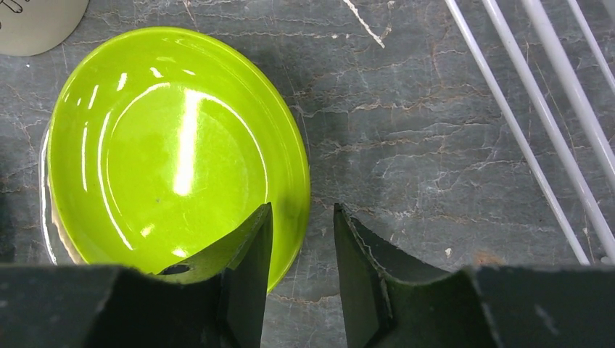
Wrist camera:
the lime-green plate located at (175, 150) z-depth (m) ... 0.175
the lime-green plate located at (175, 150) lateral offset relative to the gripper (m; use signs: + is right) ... -0.071
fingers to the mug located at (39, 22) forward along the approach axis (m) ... 0.093
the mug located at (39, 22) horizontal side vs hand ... left
